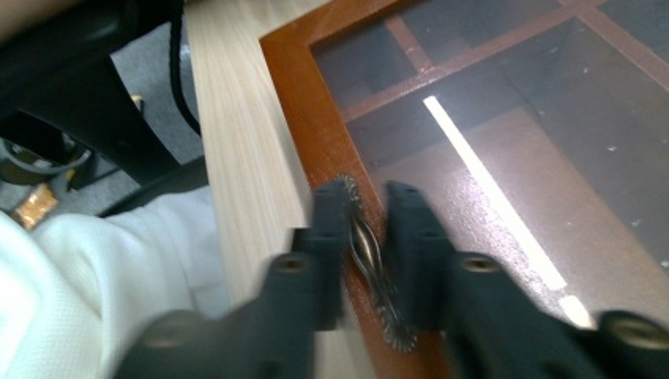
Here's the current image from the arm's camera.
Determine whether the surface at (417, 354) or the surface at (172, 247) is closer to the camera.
The surface at (417, 354)
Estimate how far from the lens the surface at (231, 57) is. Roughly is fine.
28 centimeters
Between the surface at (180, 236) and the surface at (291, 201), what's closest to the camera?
The surface at (291, 201)
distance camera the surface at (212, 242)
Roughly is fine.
29 centimeters
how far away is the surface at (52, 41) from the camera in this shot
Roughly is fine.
29 centimeters
